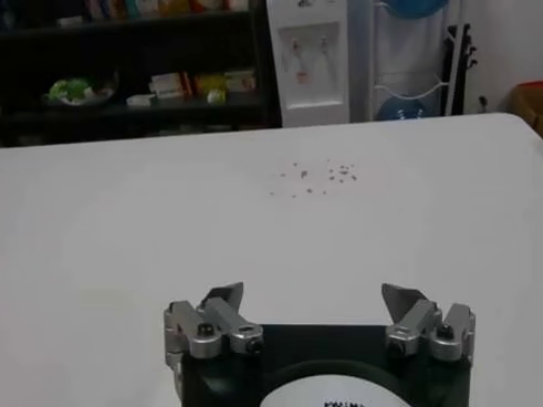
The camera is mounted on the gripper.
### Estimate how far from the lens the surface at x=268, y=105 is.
169.4 cm or so.

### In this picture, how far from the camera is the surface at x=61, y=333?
It's roughly 35.4 cm from the lens.

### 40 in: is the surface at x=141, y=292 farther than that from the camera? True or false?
False.

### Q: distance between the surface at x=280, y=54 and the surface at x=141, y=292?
Approximately 127.6 cm.

